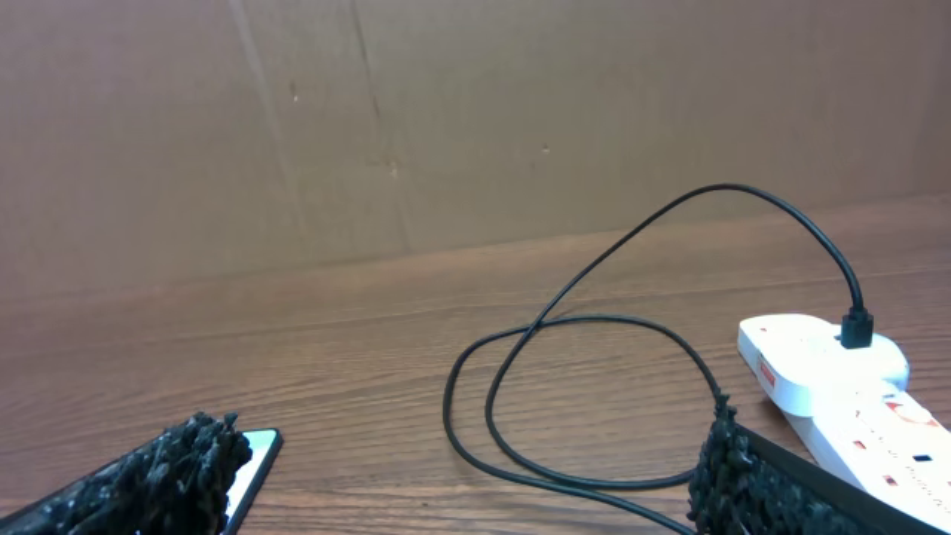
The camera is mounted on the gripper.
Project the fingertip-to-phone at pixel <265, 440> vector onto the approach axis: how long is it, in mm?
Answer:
200 mm
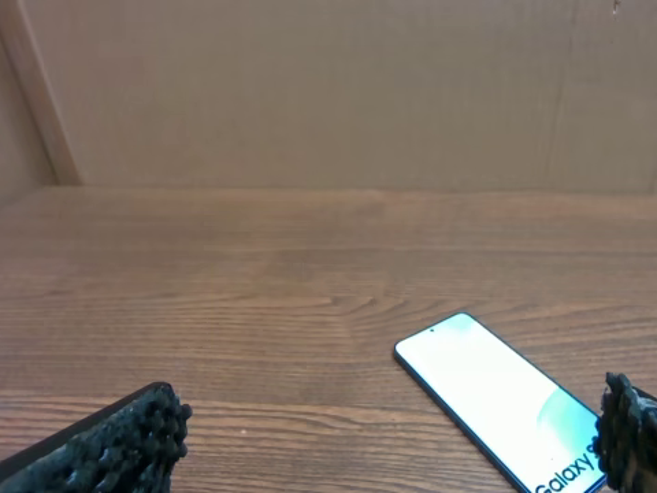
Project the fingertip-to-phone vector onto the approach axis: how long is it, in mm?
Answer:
131 mm
